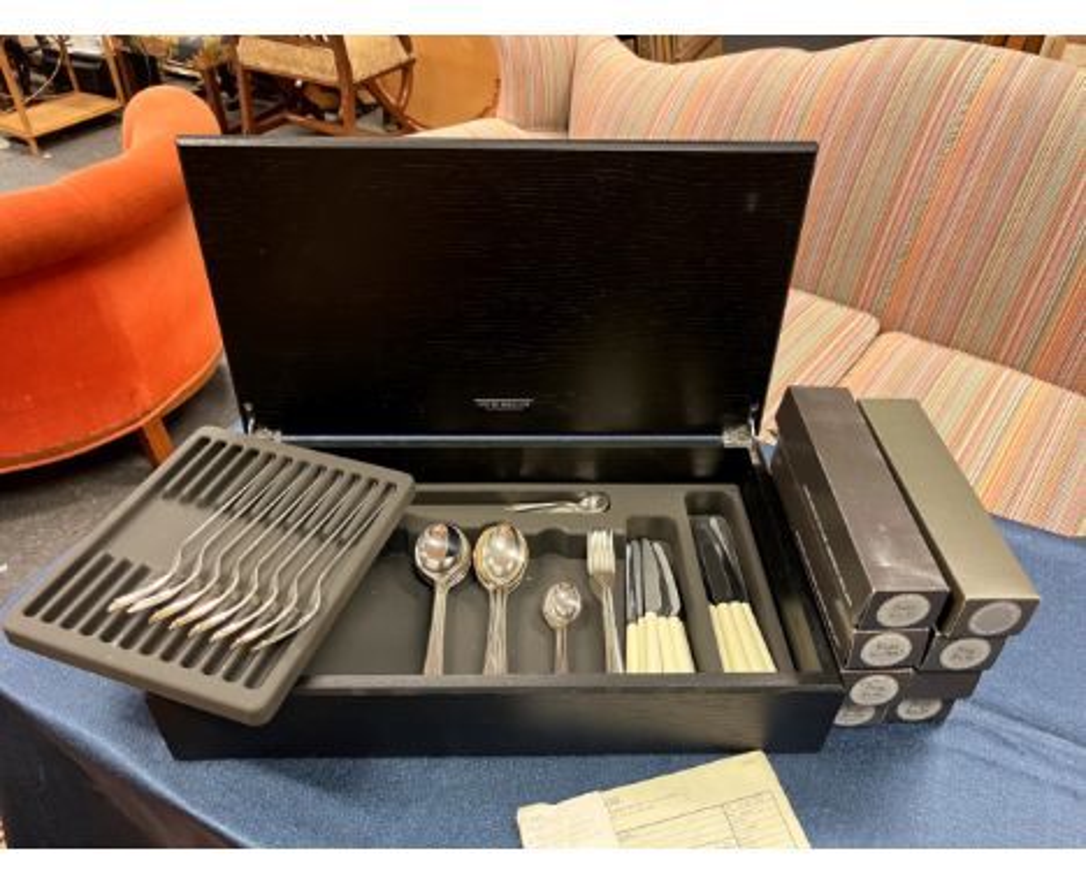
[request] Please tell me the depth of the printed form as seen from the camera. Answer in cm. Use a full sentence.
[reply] The picture puts the printed form at a depth of 69.6 centimetres.
